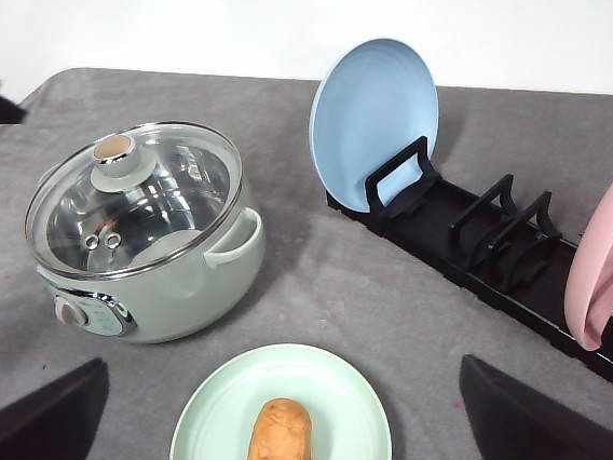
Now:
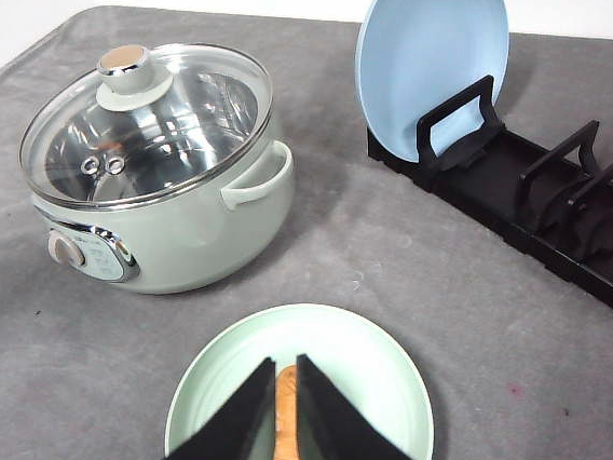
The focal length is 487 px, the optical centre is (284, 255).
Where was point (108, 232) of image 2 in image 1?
[108, 296]
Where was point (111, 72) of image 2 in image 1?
[104, 162]
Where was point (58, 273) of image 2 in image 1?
[59, 330]
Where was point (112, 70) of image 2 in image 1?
[105, 160]
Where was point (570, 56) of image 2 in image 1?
[495, 107]
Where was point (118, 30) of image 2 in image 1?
[93, 93]
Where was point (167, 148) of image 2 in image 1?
[150, 209]
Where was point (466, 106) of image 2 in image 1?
[407, 161]
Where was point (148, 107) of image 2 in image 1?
[136, 186]
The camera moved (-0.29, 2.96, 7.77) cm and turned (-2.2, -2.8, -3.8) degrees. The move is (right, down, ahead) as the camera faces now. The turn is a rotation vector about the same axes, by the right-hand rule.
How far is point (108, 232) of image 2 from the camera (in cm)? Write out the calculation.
Match in image 1: (108, 296)
Lens distortion: small
Without the rotation = (108, 296) rotated by (2.2, 2.8, 3.8) degrees = (133, 266)
Disparity in y = 266 - 232 = 34 px
Pixels from centre = 266 - 255 = 11 px
Depth = (focal length × move down - pixels from centre × move ahead) / disparity = (487 × 2.96 - 11 × 7.77) / 34 = (1441.52 - 85.47) / 34 = 1356.05 / 34 = 39.9 cm
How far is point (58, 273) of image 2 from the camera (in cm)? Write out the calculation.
Match in image 1: (59, 330)
Lens distortion: small
Without the rotation = (59, 330) rotated by (2.2, 2.8, 3.8) degrees = (84, 296)
Disparity in x = 84 - 58 = 26 px
Pixels from centre = 84 - 284 = -200 px
Depth = (focal length × move right - pixels from centre × move ahead) / disparity = (487 × (-0.29) - (-200) × 7.77) / 26 = (-141.23 - (-1554)) / 26 = 1412.77 / 26 = 54.3 cm
